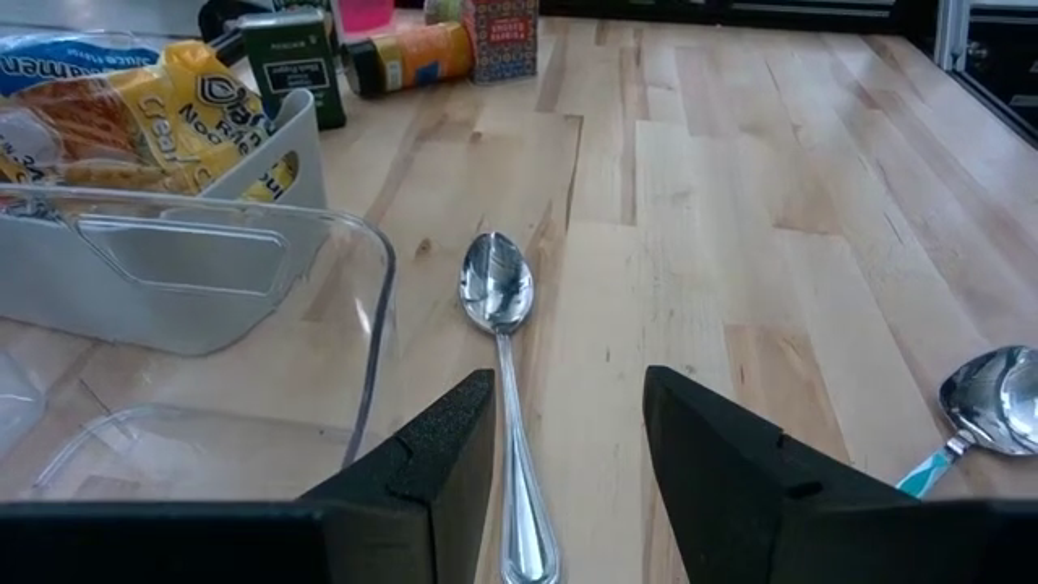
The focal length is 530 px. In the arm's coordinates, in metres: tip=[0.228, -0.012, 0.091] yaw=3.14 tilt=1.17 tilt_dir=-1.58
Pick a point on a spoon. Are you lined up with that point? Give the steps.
Spoon: at (498, 309)
Where the gripper would land, going straight down: (549, 574)
Offset right in the image ≈ -0.021 m
Offset up in the image ≈ 0.121 m
Image right, in the arm's axes = (cos(yaw), sin(yaw)) = (cos(3.14), sin(3.14)) = (-1.000, 0.002)
Image up, in the arm's axes = (-sin(yaw), cos(yaw)) = (-0.002, -1.000)
Move = offset right × image right + offset up × image up = -0.021 × (-1.000, 0.002) + 0.121 × (-0.002, -1.000) = (0.021, -0.121) m
Goal = tip + move = (0.228, -0.012) + (0.021, -0.121) = (0.249, -0.133) m
Length of the move = √(0.021² + (-0.121)²) = 0.123 m
Lined up (within 0.02 m)? 0.123 ≥ 0.02, so no
